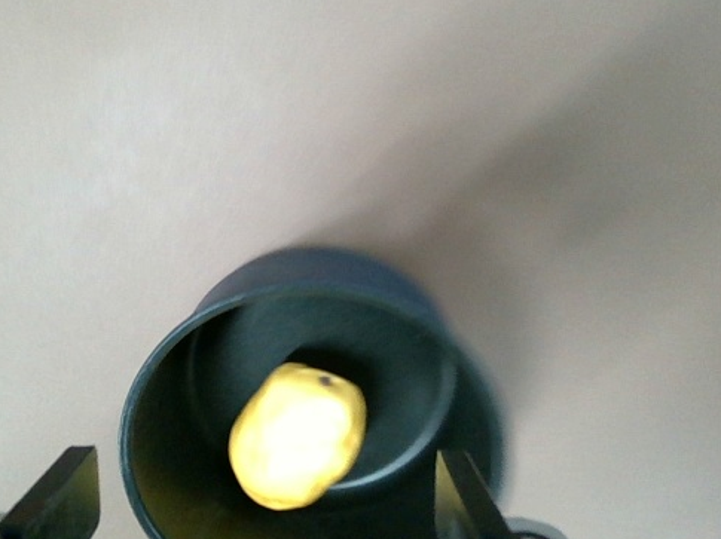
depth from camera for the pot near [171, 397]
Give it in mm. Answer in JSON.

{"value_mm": 307}

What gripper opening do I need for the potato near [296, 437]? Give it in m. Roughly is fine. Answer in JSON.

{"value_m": 0.06}

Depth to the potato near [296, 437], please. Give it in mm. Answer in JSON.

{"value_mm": 274}

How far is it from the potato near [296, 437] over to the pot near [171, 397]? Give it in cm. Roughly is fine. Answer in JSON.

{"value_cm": 8}

